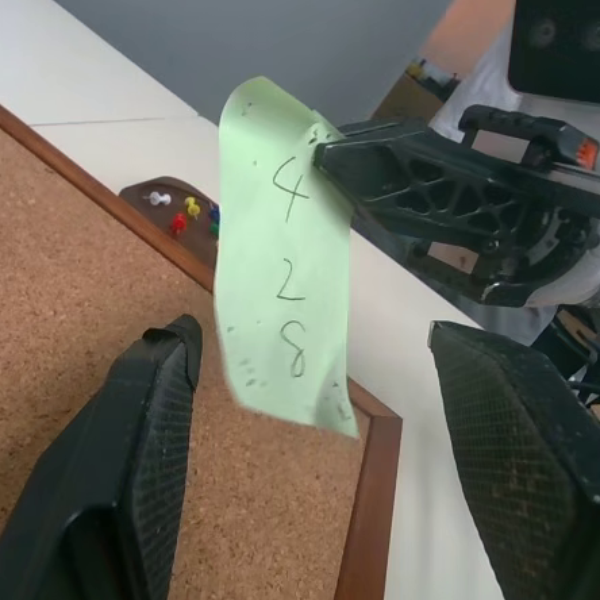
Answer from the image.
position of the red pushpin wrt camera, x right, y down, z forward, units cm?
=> (-5.5, -3.9, 31.1)
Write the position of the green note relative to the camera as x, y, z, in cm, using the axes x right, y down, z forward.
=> (0.1, 0.1, 12.2)
